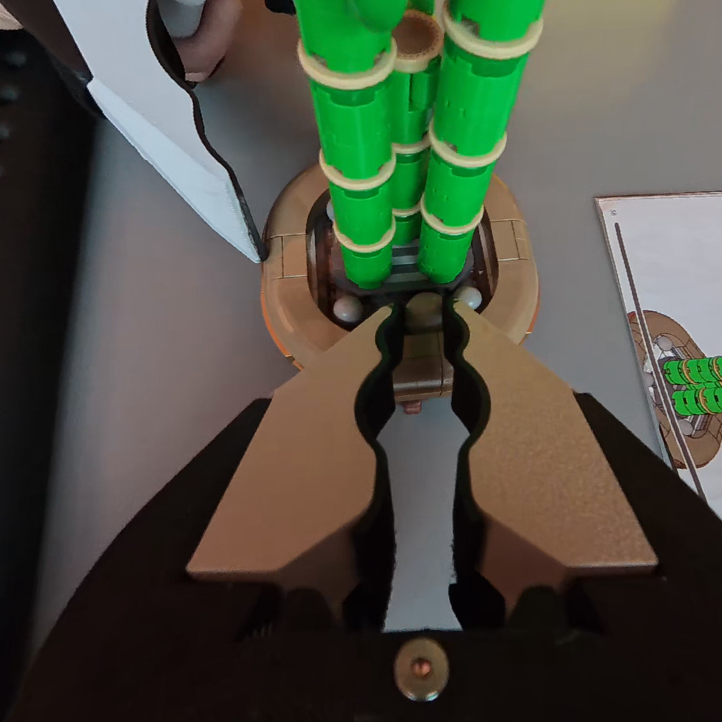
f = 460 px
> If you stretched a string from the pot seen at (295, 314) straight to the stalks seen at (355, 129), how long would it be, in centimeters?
about 7.1 centimeters
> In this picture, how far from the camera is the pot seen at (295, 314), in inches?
about 6.0 inches
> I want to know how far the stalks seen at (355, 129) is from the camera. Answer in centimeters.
about 9.1 centimeters
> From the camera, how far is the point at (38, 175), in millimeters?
about 218 millimeters
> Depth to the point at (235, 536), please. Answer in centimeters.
about 7.3 centimeters
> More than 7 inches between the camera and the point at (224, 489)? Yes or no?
no
